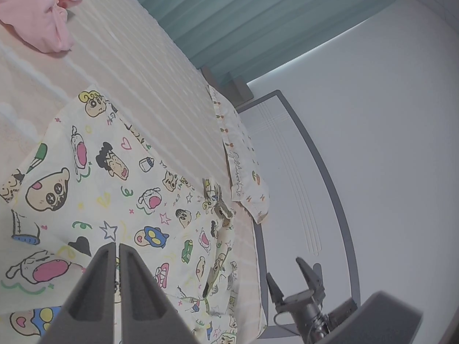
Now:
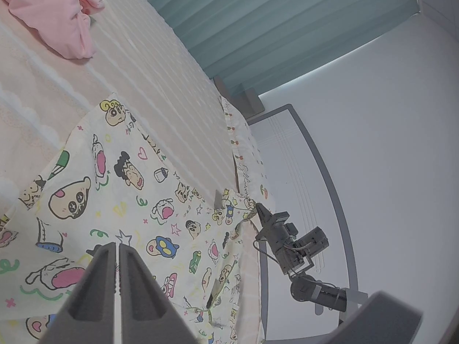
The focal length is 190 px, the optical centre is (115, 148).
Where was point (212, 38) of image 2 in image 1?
[198, 28]
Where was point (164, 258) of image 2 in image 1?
[154, 248]
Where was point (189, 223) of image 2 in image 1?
[179, 212]
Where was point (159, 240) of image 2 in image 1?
[148, 230]
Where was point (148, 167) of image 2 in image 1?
[132, 156]
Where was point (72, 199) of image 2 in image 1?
[50, 191]
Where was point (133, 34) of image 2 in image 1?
[115, 26]
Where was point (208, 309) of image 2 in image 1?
[205, 298]
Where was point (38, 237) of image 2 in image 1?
[13, 229]
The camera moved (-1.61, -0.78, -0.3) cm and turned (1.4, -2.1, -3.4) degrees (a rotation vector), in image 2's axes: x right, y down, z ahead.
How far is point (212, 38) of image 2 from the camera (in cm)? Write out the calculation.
Same point in image 1: (198, 28)
Lens distortion: too large to triangulate
Depth by eye ≈ 121.8 cm
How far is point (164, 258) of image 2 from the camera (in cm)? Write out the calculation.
Same point in image 1: (154, 248)
Lens distortion: too large to triangulate
Depth by eye ≈ 25.3 cm
